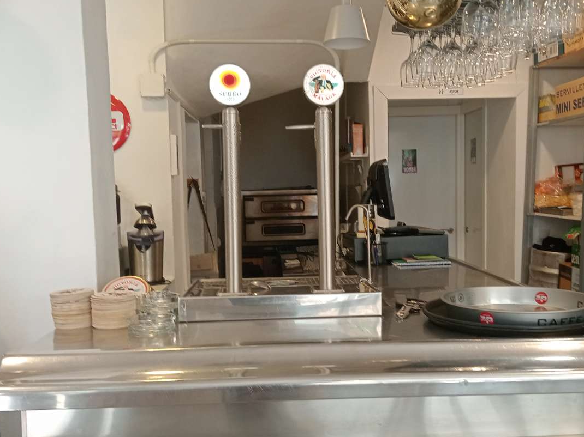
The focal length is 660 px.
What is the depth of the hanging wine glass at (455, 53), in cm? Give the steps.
Edges: (453, 25), (456, 88)
Real span: about 24.9 cm
Span in pixels = sqrt((456 - 453)^2 + (88 - 25)^2) = 63 px
Depth = focal length * real span / span in pixels = 660 * 24.9 / 63 = 260.9 cm
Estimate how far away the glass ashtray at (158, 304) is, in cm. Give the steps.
Edges: (139, 302), (178, 302)
Real span: about 8.6 cm
Span in pixels = 178 - 139 = 39 px
Depth = focal length * real span / span in pixels = 660 * 8.6 / 39 = 145.5 cm
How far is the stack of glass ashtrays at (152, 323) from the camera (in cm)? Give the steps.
Edges: (128, 325), (176, 325)
Real span: about 10.5 cm
Span in pixels = 176 - 128 = 48 px
Depth = focal length * real span / span in pixels = 660 * 10.5 / 48 = 144.4 cm
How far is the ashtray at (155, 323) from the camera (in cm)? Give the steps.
Edges: (128, 326), (176, 326)
Real span: about 10.6 cm
Span in pixels = 176 - 128 = 48 px
Depth = focal length * real span / span in pixels = 660 * 10.6 / 48 = 145.8 cm
